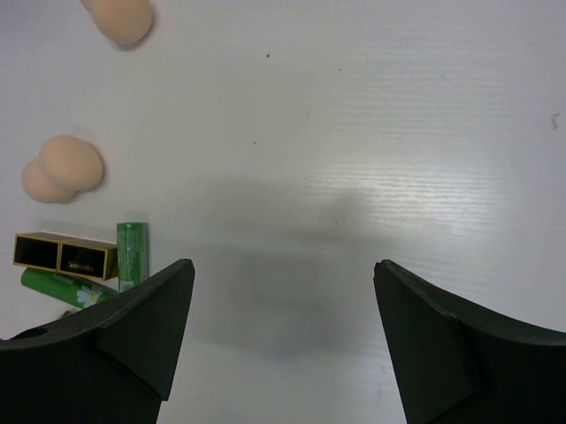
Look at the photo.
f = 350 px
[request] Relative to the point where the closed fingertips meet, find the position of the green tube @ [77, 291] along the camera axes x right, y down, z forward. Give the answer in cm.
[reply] (-14.8, 3.2, 9.6)
